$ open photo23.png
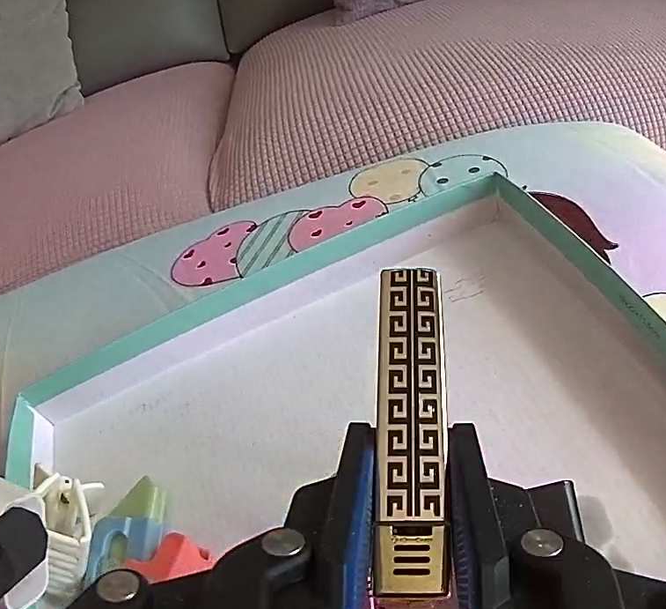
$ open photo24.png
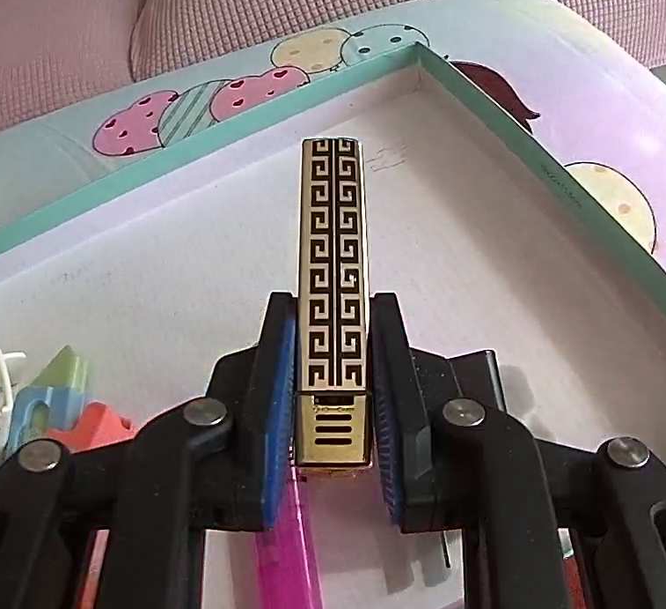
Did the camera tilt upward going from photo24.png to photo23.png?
yes
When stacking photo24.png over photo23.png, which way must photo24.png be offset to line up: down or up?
down
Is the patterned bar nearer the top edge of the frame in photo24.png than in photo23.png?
yes
